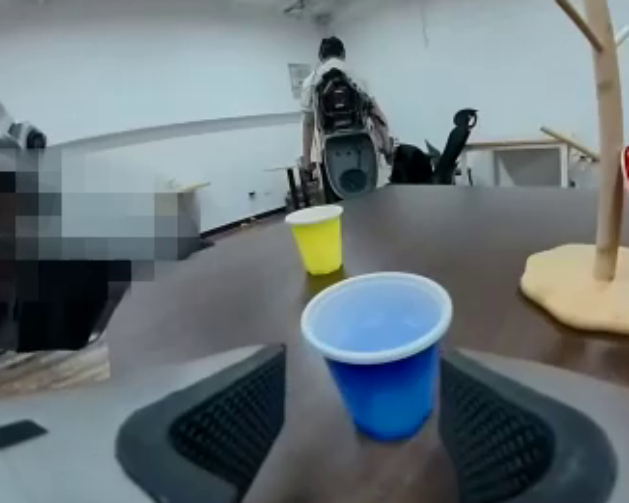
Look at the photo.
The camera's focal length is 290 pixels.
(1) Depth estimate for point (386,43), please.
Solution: about 323.8 centimeters
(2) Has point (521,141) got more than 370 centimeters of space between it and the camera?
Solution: no
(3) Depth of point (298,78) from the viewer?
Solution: about 379.8 centimeters
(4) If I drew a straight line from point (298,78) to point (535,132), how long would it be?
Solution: about 325.6 centimeters
